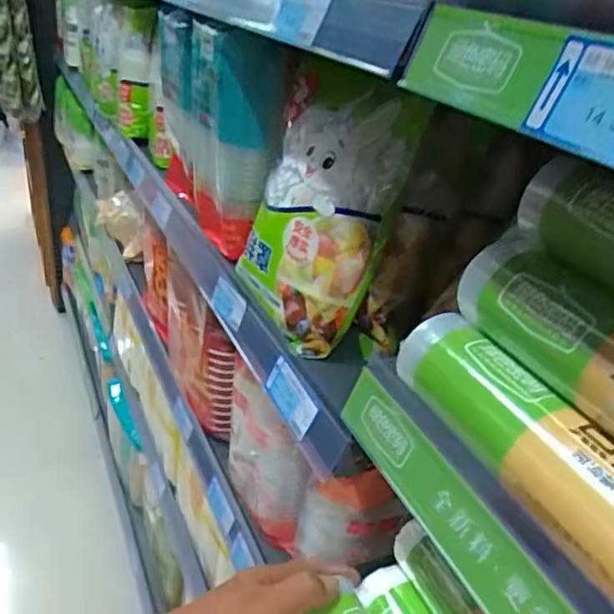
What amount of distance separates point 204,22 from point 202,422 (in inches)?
20.35

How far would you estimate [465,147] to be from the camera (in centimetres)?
50.3

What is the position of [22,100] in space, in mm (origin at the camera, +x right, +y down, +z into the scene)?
(-919, -668, 1984)

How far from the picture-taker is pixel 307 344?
1.798 ft

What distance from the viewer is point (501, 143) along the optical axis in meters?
0.51

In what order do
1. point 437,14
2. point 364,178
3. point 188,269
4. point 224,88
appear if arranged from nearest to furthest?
point 437,14 → point 364,178 → point 224,88 → point 188,269

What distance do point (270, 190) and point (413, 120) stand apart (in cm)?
15.4

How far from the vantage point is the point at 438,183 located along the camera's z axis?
518 mm

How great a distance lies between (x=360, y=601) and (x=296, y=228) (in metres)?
0.30

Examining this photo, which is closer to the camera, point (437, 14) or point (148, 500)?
point (437, 14)

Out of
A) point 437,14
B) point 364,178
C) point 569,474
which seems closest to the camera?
point 569,474

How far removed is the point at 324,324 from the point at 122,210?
0.93m

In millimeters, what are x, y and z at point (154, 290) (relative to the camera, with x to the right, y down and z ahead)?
(-277, -30, 1116)

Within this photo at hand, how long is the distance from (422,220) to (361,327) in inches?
4.52

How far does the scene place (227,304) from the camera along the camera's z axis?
654 mm

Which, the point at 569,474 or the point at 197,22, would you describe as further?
the point at 197,22

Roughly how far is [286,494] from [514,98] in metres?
0.53

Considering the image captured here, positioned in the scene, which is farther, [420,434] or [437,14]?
[420,434]

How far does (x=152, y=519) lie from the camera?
1.31 m

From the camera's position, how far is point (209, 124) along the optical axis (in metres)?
0.66

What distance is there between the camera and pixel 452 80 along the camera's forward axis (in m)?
0.29

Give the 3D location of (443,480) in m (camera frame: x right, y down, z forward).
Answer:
(0.078, 0.099, 0.350)

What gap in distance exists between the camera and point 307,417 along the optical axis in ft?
1.65
